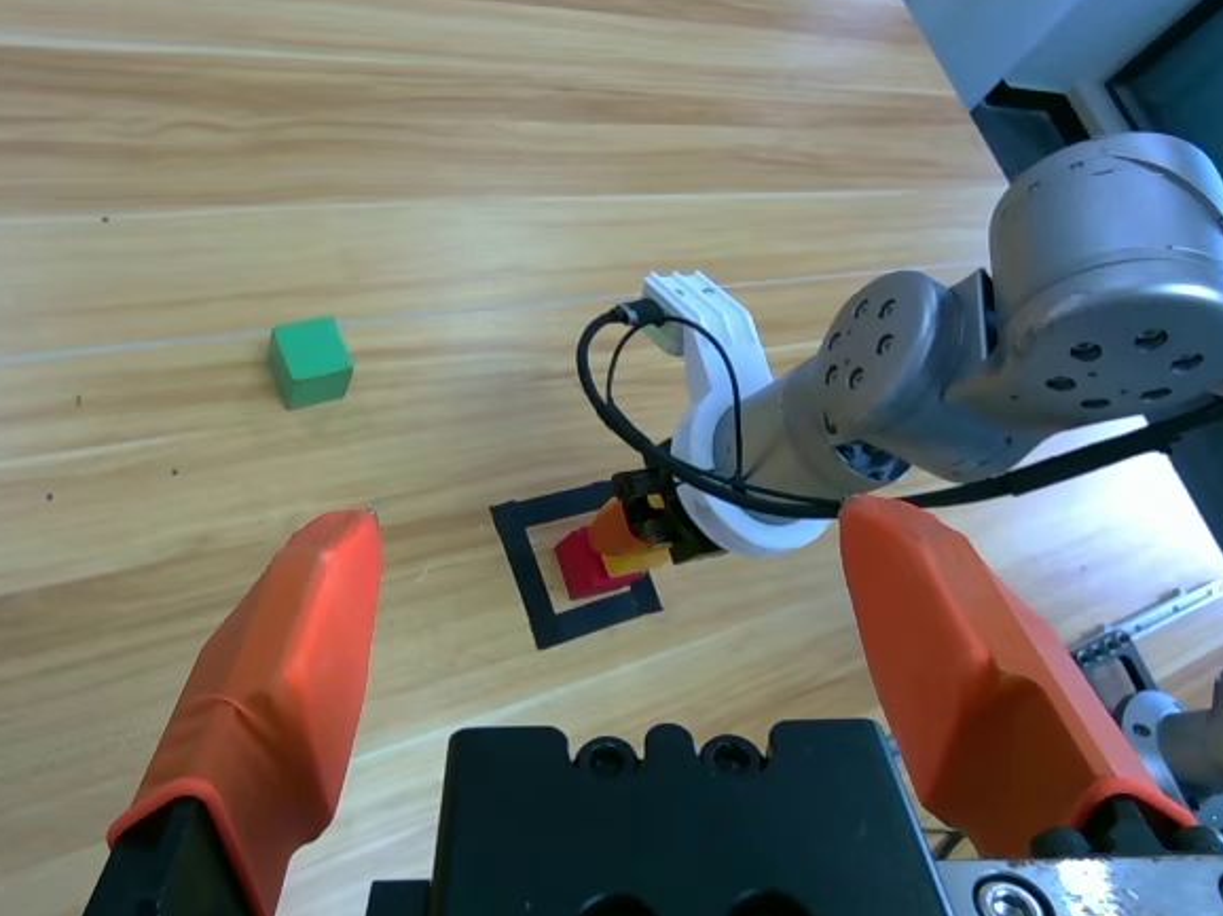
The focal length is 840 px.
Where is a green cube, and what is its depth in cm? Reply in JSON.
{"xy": [312, 362], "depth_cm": 51.7}
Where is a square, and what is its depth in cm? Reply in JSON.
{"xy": [534, 597], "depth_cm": 55.9}
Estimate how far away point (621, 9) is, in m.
0.837
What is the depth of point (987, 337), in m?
0.286
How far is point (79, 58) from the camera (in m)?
0.581
